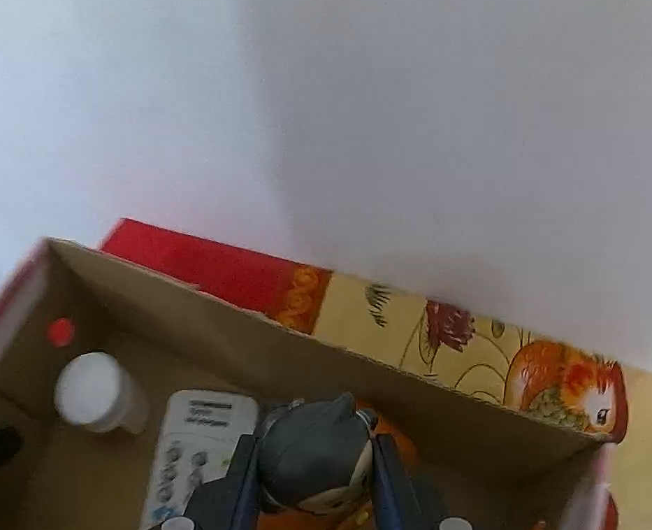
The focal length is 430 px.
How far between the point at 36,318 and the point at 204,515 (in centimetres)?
19.1

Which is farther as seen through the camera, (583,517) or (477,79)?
(477,79)

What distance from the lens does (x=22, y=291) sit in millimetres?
194

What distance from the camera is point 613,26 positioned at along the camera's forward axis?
114 millimetres

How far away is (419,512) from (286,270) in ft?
0.786

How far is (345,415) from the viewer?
0.356 feet

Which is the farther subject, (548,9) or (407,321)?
(407,321)

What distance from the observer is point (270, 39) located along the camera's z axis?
186 millimetres

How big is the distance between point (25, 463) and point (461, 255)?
30.0cm

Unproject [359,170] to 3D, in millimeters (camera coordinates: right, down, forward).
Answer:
(18, -51, 225)

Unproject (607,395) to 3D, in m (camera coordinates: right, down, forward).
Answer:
(0.190, 0.079, 0.232)

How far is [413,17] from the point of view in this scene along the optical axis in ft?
0.501

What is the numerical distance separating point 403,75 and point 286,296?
17.2 centimetres

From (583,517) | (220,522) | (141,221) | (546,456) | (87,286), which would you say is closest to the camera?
(220,522)

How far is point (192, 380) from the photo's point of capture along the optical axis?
244 mm

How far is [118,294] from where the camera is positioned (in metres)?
0.223

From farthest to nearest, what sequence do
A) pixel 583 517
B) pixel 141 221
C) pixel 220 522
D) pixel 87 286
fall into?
pixel 141 221 → pixel 87 286 → pixel 583 517 → pixel 220 522

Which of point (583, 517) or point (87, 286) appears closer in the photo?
point (583, 517)

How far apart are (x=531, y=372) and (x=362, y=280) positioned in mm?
131

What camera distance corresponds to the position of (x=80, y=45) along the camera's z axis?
0.224 metres

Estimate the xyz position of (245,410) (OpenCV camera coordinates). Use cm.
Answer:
(-4.5, 8.1, 22.8)

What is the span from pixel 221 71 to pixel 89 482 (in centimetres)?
25.0

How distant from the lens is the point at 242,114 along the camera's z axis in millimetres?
225
